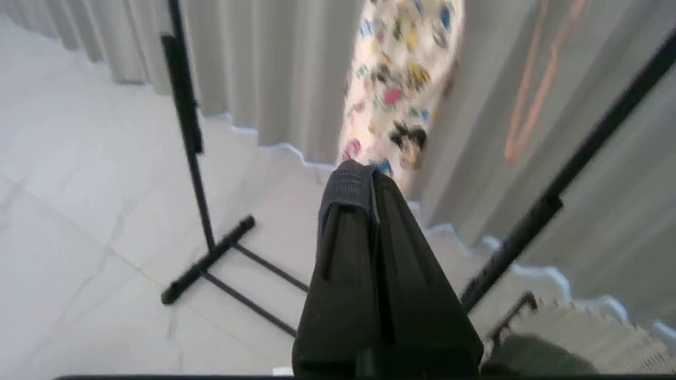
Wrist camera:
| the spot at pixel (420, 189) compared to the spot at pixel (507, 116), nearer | The spot at pixel (507, 116). |
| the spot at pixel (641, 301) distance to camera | 110.3 centimeters. |
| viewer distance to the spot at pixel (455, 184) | 118.0 centimeters. |
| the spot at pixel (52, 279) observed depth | 102.3 centimeters. |
